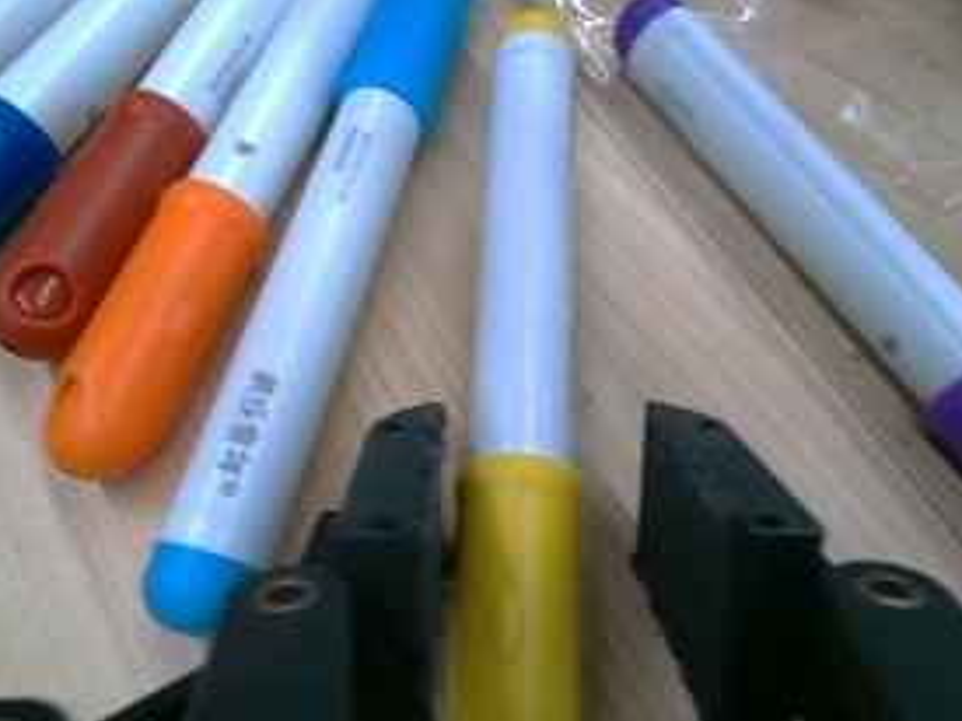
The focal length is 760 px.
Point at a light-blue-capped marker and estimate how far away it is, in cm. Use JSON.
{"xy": [229, 512], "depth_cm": 9.7}
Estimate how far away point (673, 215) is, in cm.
13.5
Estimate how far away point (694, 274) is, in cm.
12.9
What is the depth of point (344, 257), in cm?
11.5
